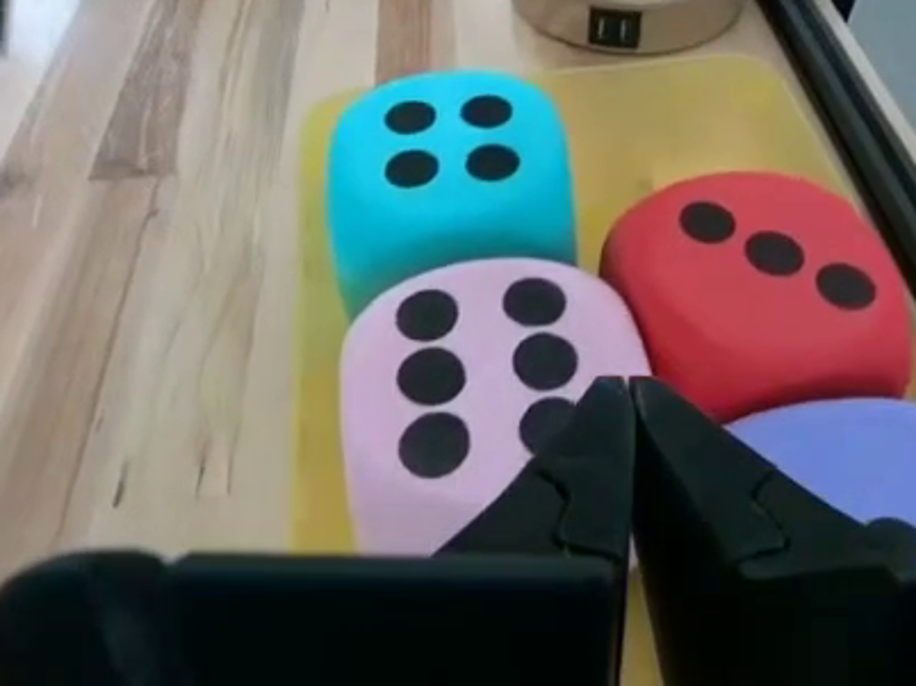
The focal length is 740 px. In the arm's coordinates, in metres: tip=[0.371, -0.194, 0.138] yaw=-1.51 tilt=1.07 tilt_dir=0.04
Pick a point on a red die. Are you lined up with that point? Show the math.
Red die: pixel (746, 260)
Going straight down, the gripper lands at: (576, 659)
Offset right in the picture ≈ 0.045 m
Offset up in the picture ≈ 0.086 m
Picture right, in the arm's axes = (cos(yaw), sin(yaw)) = (cos(-1.51), sin(-1.51)) = (0.061, -0.998)
Picture up, in the arm's axes = (-sin(yaw), cos(yaw)) = (0.998, 0.061)
Move = offset right × picture right + offset up × picture up = 0.045 × (0.061, -0.998) + 0.086 × (0.998, 0.061) = (0.089, -0.040) m
Target = tip + move = (0.371, -0.194) + (0.089, -0.040) = (0.460, -0.234) m
Length of the move = √(0.089² + (-0.040)²) = 0.098 m
Lined up (within 0.02 m)? 0.098 ≥ 0.02, so no
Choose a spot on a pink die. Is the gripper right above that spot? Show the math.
Pink die: pixel (488, 340)
Going straight down, the gripper lands at: (576, 659)
Offset right in the picture ≈ -0.027 m
Offset up in the picture ≈ 0.058 m
Picture right, in the arm's axes = (cos(yaw), sin(yaw)) = (cos(-1.51), sin(-1.51)) = (0.061, -0.998)
Picture up, in the arm's axes = (-sin(yaw), cos(yaw)) = (0.998, 0.061)
Move = offset right × picture right + offset up × picture up = -0.027 × (0.061, -0.998) + 0.058 × (0.998, 0.061) = (0.056, 0.030) m
Target = tip + move = (0.371, -0.194) + (0.056, 0.030) = (0.427, -0.164) m
Length of the move = √(0.056² + 0.030²) = 0.064 m
Lined up (within 0.02 m)? 0.064 ≥ 0.02, so no
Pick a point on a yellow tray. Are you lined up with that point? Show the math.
Yellow tray: pixel (675, 119)
Going straight down, the gripper lands at: (576, 659)
Offset right in the picture ≈ 0.052 m
Offset up in the picture ≈ 0.246 m
Picture right, in the arm's axes = (cos(yaw), sin(yaw)) = (cos(-1.51), sin(-1.51)) = (0.061, -0.998)
Picture up, in the arm's axes = (-sin(yaw), cos(yaw)) = (0.998, 0.061)
Move = offset right × picture right + offset up × picture up = 0.052 × (0.061, -0.998) + 0.246 × (0.998, 0.061) = (0.249, -0.037) m
Target = tip + move = (0.371, -0.194) + (0.249, -0.037) = (0.620, -0.231) m
Length of the move = √(0.249² + (-0.037)²) = 0.252 m
Lined up (within 0.02 m)? 0.252 ≥ 0.02, so no
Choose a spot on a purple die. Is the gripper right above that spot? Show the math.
Purple die: pixel (878, 454)
Going straight down, the gripper lands at: (576, 659)
Offset right in the picture ≈ 0.069 m
Offset up in the picture ≈ 0.027 m
Picture right, in the arm's axes = (cos(yaw), sin(yaw)) = (cos(-1.51), sin(-1.51)) = (0.061, -0.998)
Picture up, in the arm's axes = (-sin(yaw), cos(yaw)) = (0.998, 0.061)
Move = offset right × picture right + offset up × picture up = 0.069 × (0.061, -0.998) + 0.027 × (0.998, 0.061) = (0.031, -0.067) m
Target = tip + move = (0.371, -0.194) + (0.031, -0.067) = (0.402, -0.261) m
Length of the move = √(0.031² + (-0.067)²) = 0.074 m
Lined up (within 0.02 m)? 0.074 ≥ 0.02, so no
